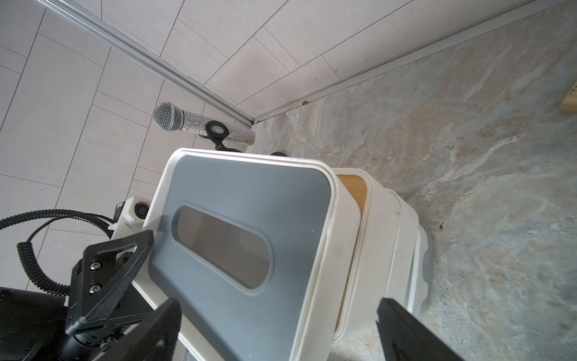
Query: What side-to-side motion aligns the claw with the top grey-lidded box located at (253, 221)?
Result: left: 0.8 inches
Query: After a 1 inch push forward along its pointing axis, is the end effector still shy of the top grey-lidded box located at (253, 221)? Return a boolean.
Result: true
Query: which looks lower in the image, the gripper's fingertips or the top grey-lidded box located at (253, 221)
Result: the gripper's fingertips
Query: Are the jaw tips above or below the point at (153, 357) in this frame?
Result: above
